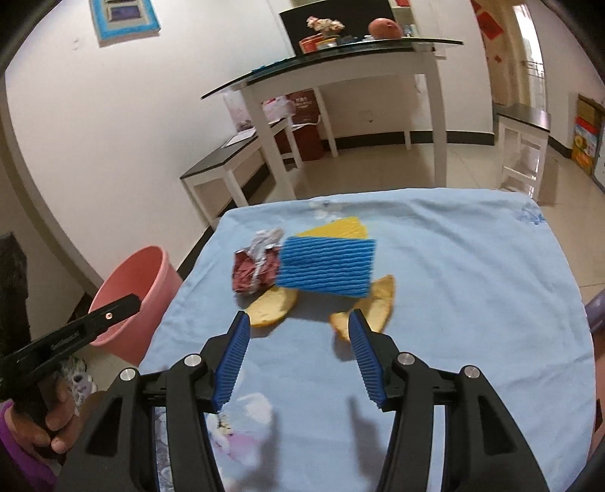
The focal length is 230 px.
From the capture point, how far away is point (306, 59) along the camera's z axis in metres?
0.479

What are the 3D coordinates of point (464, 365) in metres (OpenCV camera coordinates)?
(0.127, 0.084, 0.133)

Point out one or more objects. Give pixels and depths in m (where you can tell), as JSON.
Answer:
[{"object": "light blue tablecloth", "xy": [453, 287], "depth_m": 0.185}, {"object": "purple sleeve", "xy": [24, 458]}, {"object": "blue ribbed sponge", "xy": [326, 265], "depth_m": 0.201}, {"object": "glass-topped table", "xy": [340, 61]}, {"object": "yellow sponge", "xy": [336, 229], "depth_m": 0.239}]

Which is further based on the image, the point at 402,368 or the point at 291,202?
the point at 291,202

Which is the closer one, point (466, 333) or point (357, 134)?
point (466, 333)

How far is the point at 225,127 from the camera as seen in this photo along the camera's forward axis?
1.334m

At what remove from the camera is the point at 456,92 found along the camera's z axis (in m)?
1.144

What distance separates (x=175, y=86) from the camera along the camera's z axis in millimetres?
890

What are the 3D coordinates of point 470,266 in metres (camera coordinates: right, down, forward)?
(0.173, 0.010, 0.191)

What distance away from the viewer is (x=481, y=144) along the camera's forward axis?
4.414 feet

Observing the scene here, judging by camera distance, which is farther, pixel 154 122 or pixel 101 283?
pixel 154 122

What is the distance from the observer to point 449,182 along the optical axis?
43.60 inches

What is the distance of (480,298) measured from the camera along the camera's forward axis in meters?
0.165

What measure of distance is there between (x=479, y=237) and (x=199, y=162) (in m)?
1.332

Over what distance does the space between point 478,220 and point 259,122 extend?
746 millimetres

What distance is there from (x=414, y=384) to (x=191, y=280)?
0.313 metres

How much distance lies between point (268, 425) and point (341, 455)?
0.064 m

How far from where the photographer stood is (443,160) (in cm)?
62.6
